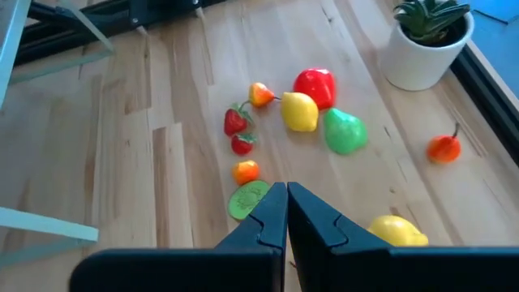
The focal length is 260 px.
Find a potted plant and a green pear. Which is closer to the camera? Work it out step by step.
Potted plant: pixel (433, 29), depth ≈ 27.2 cm
Green pear: pixel (345, 126), depth ≈ 30.6 cm
Comparison: 27.2 < 30.6
Closer: potted plant
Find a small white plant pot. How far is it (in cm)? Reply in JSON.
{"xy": [415, 64], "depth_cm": 29.0}
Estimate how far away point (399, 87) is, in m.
0.331
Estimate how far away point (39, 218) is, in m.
0.253
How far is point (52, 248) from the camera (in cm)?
32.5
